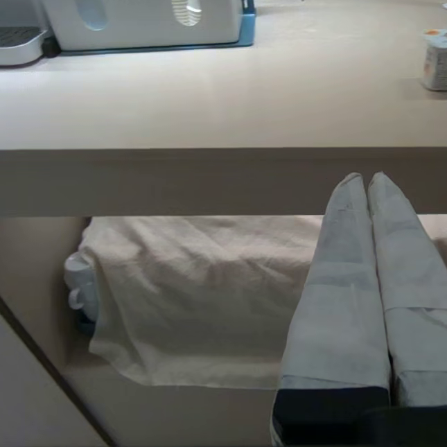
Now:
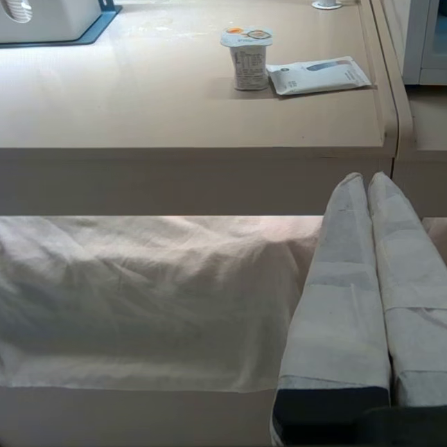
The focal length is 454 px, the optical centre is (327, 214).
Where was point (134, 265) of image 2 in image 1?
[278, 264]
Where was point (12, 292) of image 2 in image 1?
[153, 292]
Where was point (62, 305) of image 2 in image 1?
[201, 305]
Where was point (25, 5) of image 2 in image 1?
[192, 8]
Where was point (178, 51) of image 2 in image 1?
[343, 53]
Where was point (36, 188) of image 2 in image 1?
[255, 188]
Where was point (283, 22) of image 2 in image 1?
[426, 24]
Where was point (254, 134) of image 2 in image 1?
out of view
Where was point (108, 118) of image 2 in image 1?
[323, 118]
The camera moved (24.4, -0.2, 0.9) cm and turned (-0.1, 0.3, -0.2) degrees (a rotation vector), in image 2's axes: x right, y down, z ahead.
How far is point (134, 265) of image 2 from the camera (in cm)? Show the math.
Match in image 1: (278, 264)
Lens distortion: small
With the camera's turn undone = (278, 264) rotated by (0.1, -0.3, 0.2) degrees = (275, 263)
Shift in x = 275 − 134 = 141 px
Pixels from centre = 275 − 327 = -52 px
Depth = (focal length × move right − pixels from centre × move ahead) / shift = (454 × 24.4 − (-52) × 0.9) / 141 = (11077.6 − (-46.8)) / 141 = 11124.4 / 141 = 78.9 cm
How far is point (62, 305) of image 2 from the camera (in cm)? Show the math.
Match in image 1: (201, 305)
Lens distortion: small
With the camera's turn undone = (201, 305) rotated by (0.1, -0.3, 0.2) degrees = (198, 304)
Shift in x = 198 − 62 = 136 px
Pixels from centre = 198 − 327 = -129 px
Depth = (focal length × move right − pixels from centre × move ahead) / shift = (454 × 24.4 − (-129) × 0.9) / 136 = (11077.6 − (-116.1)) / 136 = 11193.7 / 136 = 82.3 cm
